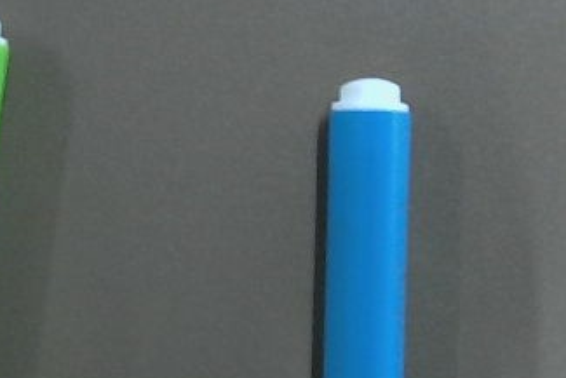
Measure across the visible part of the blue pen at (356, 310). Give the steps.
True span ≈ 1.6 cm
Edge pixels: (321, 310), (405, 312)
Apparent span = sqrt((405 - 321)^2 + (312 - 310)^2) = 84 px
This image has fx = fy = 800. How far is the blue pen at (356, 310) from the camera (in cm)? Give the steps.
Depth = focal length * true span / apparent span = 800 * 1.6 / 84 = 15.2 cm
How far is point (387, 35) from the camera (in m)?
0.165
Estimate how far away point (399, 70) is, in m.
0.165
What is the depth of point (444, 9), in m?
0.166
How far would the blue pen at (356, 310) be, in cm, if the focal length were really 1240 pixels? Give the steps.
Depth = focal length * true span / apparent span = 1240 * 1.6 / 84 = 23.6 cm
